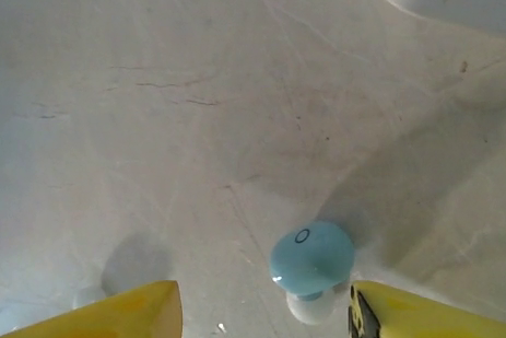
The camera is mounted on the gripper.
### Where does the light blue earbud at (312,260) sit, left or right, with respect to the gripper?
Right.

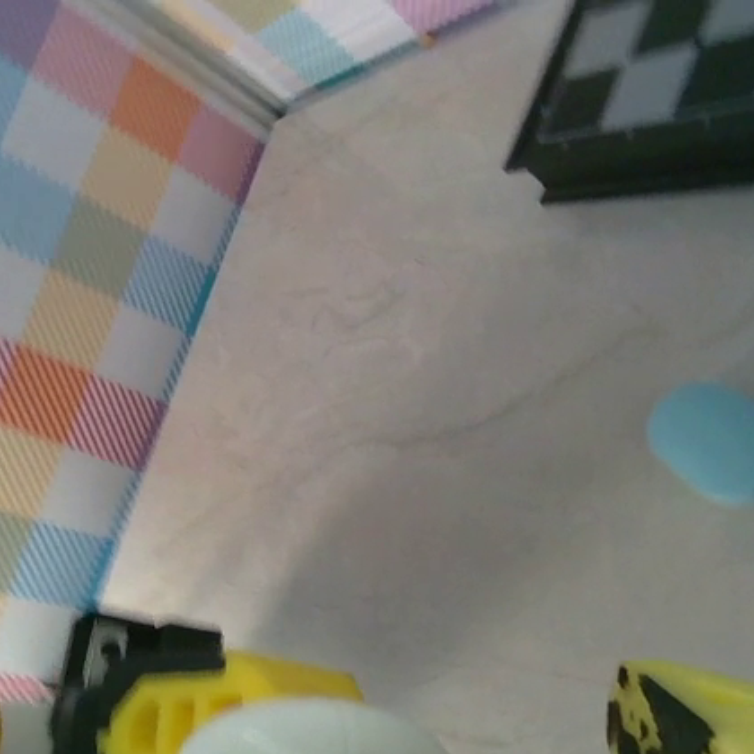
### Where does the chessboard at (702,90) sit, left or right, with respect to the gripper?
Right.

